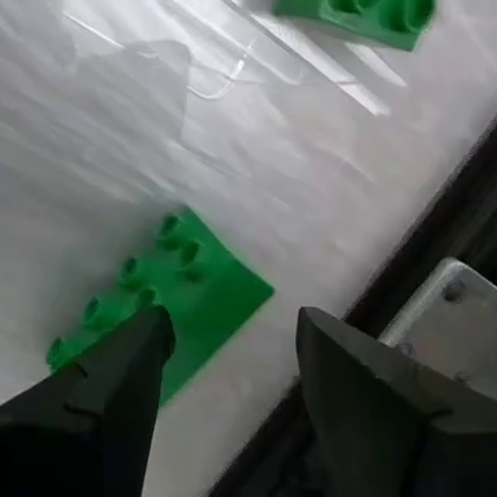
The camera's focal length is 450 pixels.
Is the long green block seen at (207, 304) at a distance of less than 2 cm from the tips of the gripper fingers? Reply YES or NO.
YES.
